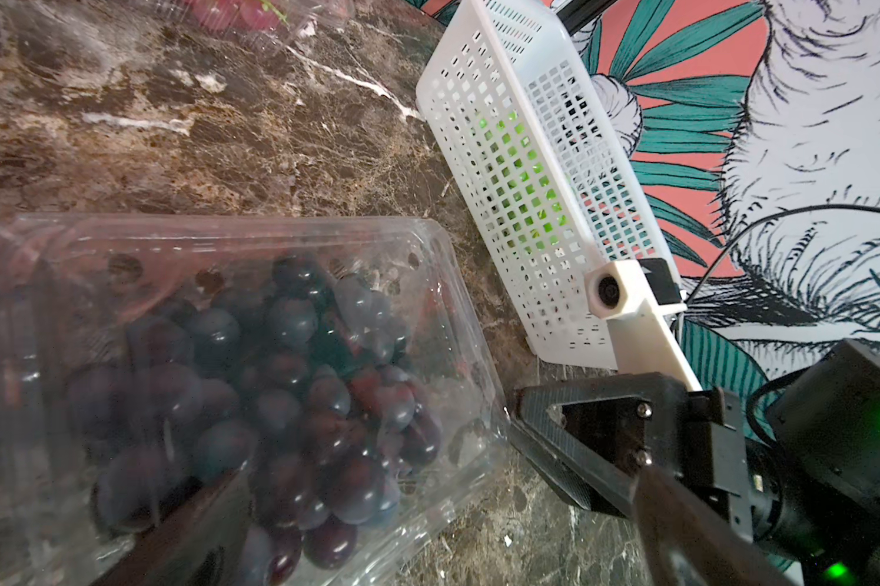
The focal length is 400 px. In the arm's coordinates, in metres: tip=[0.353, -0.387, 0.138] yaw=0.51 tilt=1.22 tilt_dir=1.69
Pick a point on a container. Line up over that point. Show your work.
Container: at (53, 334)
Spot straight below the gripper: (229, 511)
Offset right in the picture ~ -0.077 m
Offset up in the picture ~ 0.049 m
Picture right, in the arm's axes = (cos(yaw), sin(yaw)) = (cos(0.51), sin(0.51)) = (0.873, 0.488)
Picture up, in the arm's axes = (-sin(yaw), cos(yaw)) = (-0.488, 0.873)
Move = offset right * picture right + offset up * picture up = -0.077 * (0.873, 0.488) + 0.049 * (-0.488, 0.873) = (-0.091, 0.005) m
Target = tip + move = (0.353, -0.387) + (-0.091, 0.005) = (0.262, -0.382) m
Distance to move = sqrt((-0.091)**2 + 0.005**2) = 0.091 m
Lined up before the move (within 0.02 m)? 0.091 >= 0.02, so no
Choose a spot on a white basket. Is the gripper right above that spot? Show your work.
White basket: at (508, 101)
Spot straight below the gripper: (229, 511)
Offset right in the picture ~ 0.094 m
Offset up in the picture ~ 0.249 m
Picture right, in the arm's axes = (cos(yaw), sin(yaw)) = (cos(0.51), sin(0.51)) = (0.873, 0.488)
Picture up, in the arm's axes = (-sin(yaw), cos(yaw)) = (-0.488, 0.873)
Move = offset right * picture right + offset up * picture up = 0.094 * (0.873, 0.488) + 0.249 * (-0.488, 0.873) = (-0.039, 0.263) m
Target = tip + move = (0.353, -0.387) + (-0.039, 0.263) = (0.314, -0.124) m
Distance to move = sqrt((-0.039)**2 + 0.263**2) = 0.266 m
Lined up (within 0.02 m)? 0.266 >= 0.02, so no
